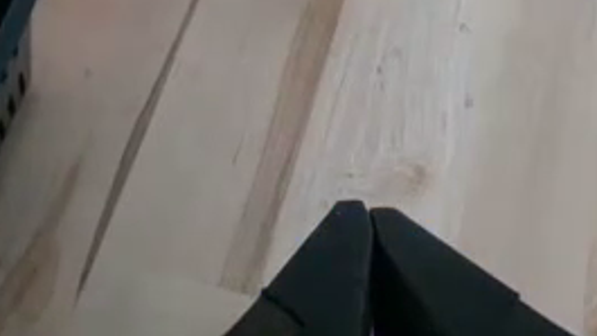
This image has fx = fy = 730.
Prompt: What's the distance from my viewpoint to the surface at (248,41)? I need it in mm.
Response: About 221 millimeters

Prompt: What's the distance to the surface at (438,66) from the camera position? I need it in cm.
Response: About 22.4 centimeters

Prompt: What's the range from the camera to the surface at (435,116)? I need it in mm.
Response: About 218 millimeters

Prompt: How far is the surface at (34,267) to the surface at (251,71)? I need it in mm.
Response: About 81 millimeters

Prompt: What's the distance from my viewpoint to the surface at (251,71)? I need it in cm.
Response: About 21.8 centimeters

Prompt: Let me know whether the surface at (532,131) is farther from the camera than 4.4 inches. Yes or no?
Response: Yes

